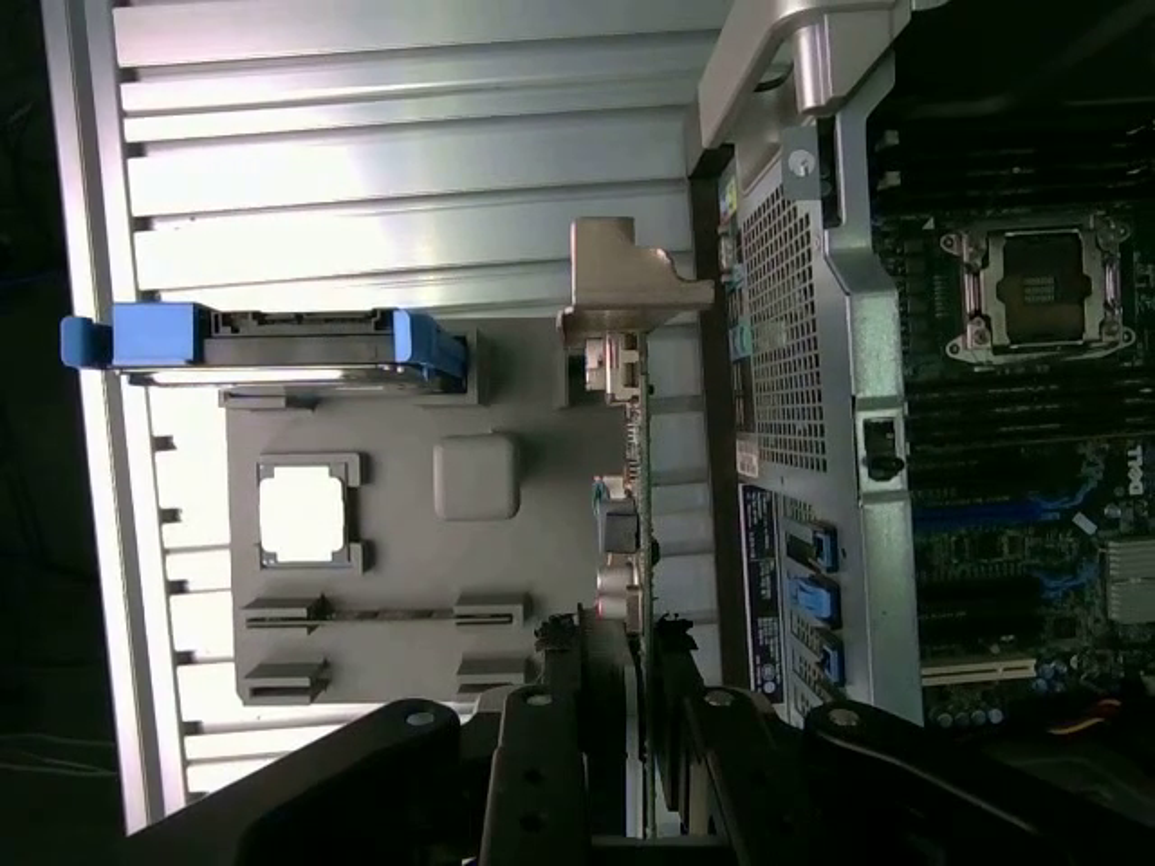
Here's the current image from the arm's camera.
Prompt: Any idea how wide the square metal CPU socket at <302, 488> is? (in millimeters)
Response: 48 millimeters

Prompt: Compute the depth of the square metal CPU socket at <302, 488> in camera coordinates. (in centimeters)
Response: 36.6 centimeters

